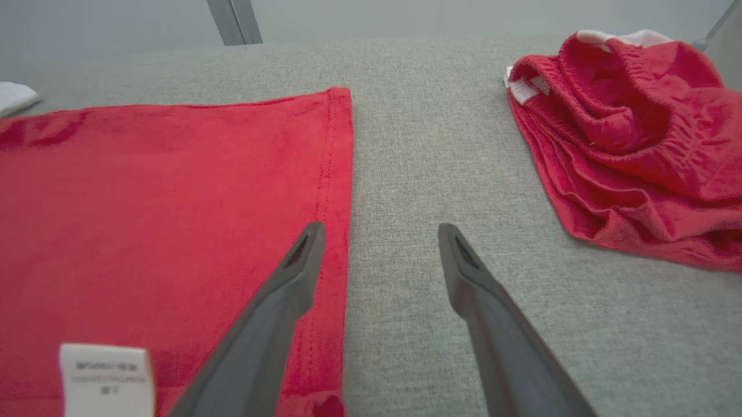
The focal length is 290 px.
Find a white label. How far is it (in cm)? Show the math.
Location: (106, 371)
Edge pixels: (62, 380), (152, 380)
Size in pixels = 152 - 62 = 90 px
Actual size ≈ 2.7 cm
Depth = focal length · actual size / size in pixels = 290 · 2.7 / 90 = 8.7 cm
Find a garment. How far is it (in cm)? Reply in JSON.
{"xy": [627, 112], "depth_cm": 13.9}
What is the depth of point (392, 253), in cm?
13.6
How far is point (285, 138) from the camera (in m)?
0.178
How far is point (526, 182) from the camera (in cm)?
16.1
